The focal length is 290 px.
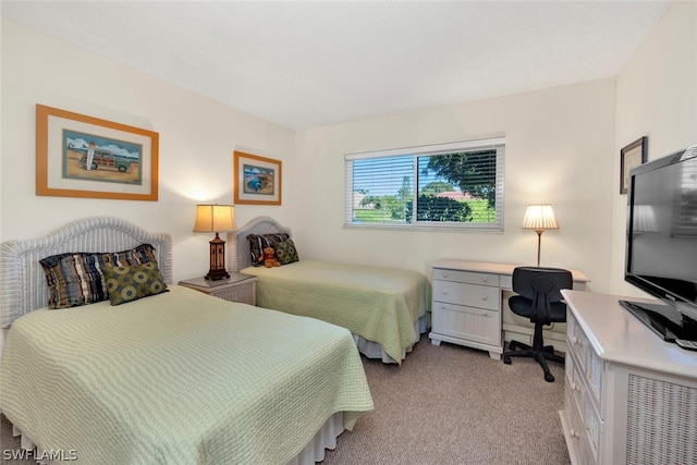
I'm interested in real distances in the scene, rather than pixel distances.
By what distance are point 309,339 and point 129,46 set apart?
2419 mm

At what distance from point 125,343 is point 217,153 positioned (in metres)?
2.25

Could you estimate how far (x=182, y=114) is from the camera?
281cm

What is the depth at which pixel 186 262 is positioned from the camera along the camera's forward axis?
9.50 ft

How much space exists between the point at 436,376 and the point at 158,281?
2315 millimetres

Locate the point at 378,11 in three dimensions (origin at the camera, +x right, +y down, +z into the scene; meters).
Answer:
(0.18, -1.30, 1.74)

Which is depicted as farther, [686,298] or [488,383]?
[488,383]

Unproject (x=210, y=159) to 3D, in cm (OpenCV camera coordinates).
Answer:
(-145, -77, 309)

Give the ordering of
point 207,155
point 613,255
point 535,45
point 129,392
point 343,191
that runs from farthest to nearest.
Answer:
point 343,191 → point 207,155 → point 613,255 → point 535,45 → point 129,392

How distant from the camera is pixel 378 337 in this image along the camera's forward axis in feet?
8.14

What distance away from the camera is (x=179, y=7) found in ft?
5.63

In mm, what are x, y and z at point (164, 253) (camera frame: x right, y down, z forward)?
(-1657, 187, 2658)

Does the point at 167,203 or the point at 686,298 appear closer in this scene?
the point at 686,298

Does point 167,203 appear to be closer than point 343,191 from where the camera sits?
Yes

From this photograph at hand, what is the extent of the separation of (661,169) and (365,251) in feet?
9.22

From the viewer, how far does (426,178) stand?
11.4 feet

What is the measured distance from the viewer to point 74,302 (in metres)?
1.94

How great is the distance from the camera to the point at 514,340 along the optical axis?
2930mm

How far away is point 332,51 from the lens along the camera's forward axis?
2162mm

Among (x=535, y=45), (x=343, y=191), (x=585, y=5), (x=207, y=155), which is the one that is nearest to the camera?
(x=585, y=5)

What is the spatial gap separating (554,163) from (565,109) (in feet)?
1.61

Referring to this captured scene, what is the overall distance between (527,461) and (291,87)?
3.21 meters

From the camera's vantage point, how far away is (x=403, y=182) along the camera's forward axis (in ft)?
11.9
